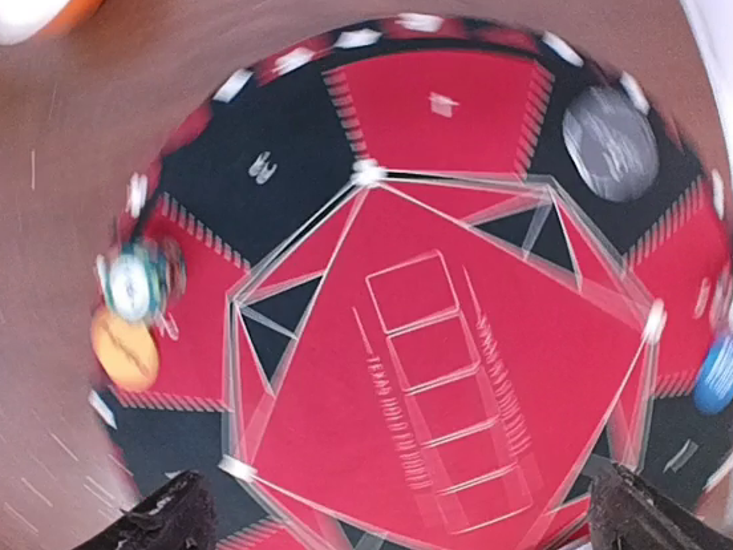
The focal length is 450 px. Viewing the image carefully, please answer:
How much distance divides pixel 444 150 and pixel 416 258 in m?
0.066

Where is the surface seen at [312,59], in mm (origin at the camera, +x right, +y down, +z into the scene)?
(-35, -134, 259)

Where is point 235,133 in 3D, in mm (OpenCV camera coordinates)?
(-82, -87, 263)

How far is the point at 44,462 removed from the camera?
0.285 metres

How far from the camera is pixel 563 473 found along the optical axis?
0.261 metres

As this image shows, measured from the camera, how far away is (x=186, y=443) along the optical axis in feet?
0.897

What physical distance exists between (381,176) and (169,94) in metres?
0.155

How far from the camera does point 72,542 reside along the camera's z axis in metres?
0.288

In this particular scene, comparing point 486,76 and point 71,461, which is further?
point 71,461

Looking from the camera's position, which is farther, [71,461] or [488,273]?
[71,461]

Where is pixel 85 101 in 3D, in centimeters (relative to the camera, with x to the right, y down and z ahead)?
(-20.8, -12.4, 27.0)

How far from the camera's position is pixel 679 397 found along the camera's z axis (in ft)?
0.836

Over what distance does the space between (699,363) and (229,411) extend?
32.1cm

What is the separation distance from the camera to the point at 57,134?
272 millimetres

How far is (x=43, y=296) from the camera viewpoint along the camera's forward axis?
27.8cm

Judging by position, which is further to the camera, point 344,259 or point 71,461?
point 71,461

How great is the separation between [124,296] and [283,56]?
174 mm

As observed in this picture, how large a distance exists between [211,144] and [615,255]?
0.263 meters

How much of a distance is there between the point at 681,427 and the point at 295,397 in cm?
27.0

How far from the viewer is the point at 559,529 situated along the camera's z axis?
0.863 ft

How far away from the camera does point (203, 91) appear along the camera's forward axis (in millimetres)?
265
